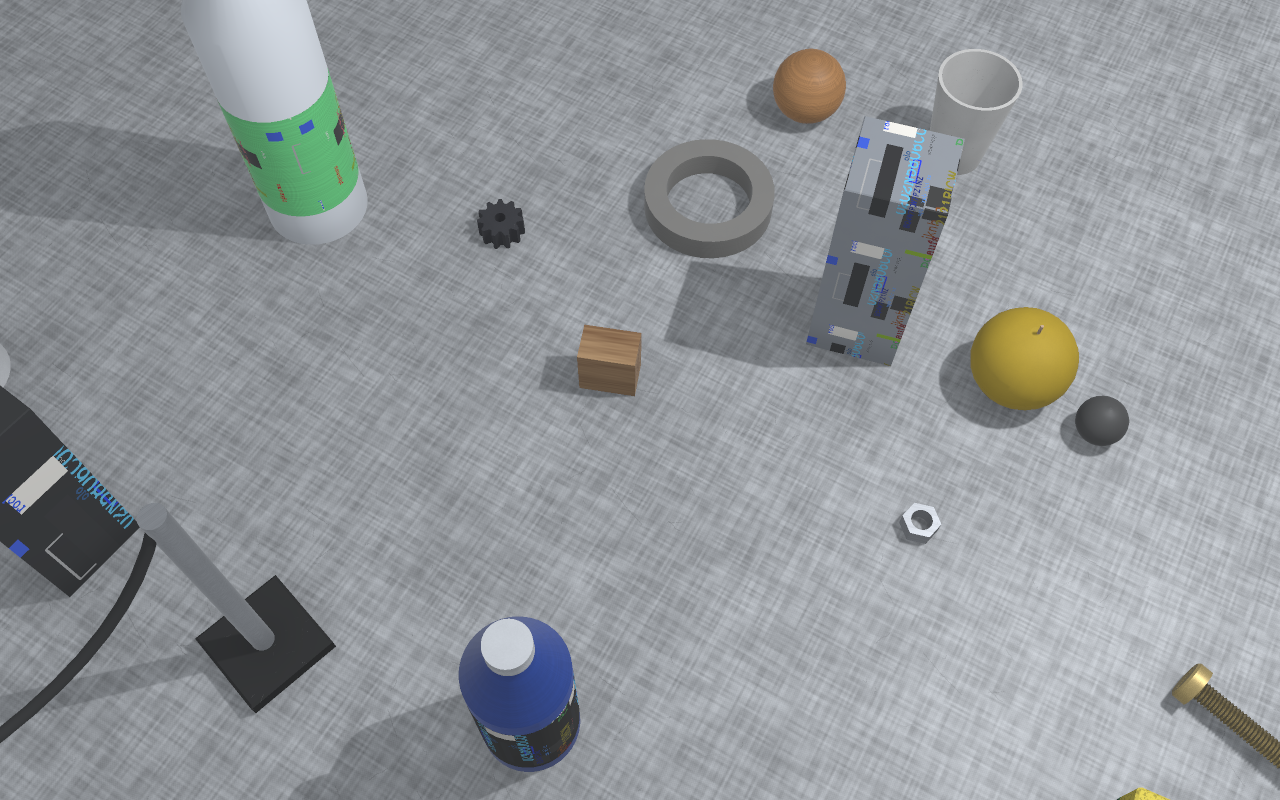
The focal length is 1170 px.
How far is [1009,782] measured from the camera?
0.808 m

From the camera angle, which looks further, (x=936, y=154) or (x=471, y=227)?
(x=471, y=227)

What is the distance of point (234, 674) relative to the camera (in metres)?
0.827

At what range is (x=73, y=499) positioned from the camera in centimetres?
81.3

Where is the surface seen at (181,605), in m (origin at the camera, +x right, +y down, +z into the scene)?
(-0.340, 0.152, 0.867)

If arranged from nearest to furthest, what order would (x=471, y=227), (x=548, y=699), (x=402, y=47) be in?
1. (x=548, y=699)
2. (x=471, y=227)
3. (x=402, y=47)

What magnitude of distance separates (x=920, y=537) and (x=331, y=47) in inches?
28.72

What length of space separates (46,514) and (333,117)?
370 millimetres

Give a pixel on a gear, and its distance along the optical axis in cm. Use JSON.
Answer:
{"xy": [501, 224], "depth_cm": 101.5}

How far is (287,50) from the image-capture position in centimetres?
84.6

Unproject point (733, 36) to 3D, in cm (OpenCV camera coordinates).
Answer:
(9.2, -35.9, 115.3)

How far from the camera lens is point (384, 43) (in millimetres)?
1146

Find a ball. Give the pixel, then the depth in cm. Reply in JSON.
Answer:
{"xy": [809, 86], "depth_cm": 104.4}

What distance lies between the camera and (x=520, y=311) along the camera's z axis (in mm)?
994

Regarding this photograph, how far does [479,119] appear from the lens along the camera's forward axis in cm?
109.9

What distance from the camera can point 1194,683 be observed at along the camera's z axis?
32.00 inches

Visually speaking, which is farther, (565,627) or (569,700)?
(565,627)

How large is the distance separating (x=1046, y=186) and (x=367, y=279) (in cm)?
61.4

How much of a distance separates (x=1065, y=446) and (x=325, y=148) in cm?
64.1
